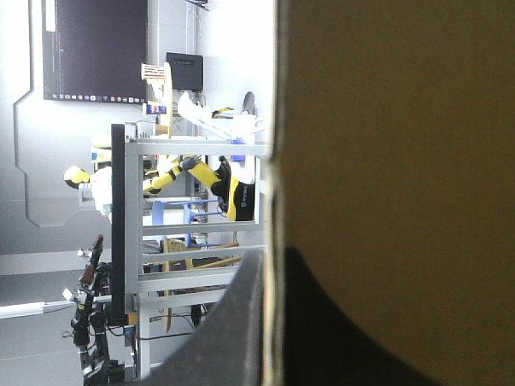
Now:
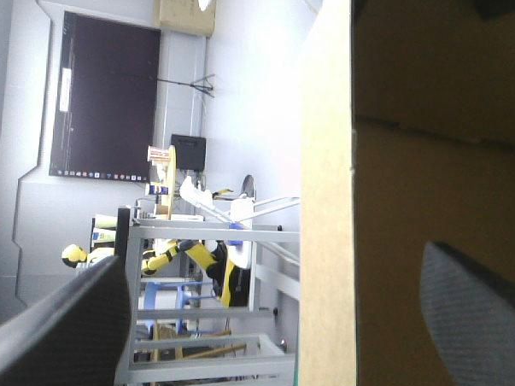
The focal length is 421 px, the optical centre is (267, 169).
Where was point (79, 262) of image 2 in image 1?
[81, 183]
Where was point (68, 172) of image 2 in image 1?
[63, 96]
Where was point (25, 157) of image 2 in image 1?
[17, 81]
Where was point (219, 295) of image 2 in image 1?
[225, 211]
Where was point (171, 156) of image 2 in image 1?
[166, 73]
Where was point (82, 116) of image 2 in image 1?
[71, 35]
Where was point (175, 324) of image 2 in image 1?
[184, 239]
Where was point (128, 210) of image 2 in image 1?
[122, 126]
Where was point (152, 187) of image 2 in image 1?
[149, 106]
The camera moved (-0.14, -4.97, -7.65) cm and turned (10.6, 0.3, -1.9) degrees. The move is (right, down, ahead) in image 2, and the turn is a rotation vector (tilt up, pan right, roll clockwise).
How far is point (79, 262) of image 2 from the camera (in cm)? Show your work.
Match in image 1: (81, 183)
Lens distortion: small
Corrected for the turn = (81, 183) rotated by (-10.6, -0.3, 1.9) degrees = (72, 256)
Shift in x = 72 − 79 = -7 px, too small to triangulate
Depth by eye ≈ 311.6 cm
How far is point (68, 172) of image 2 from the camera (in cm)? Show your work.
Match in image 1: (63, 96)
Lens distortion: small
Corrected for the turn = (63, 96) rotated by (-10.6, -0.3, 1.9) degrees = (65, 168)
Shift in y = 168 − 172 = -4 px, too small to triangulate
Depth by eye ≈ 490.6 cm
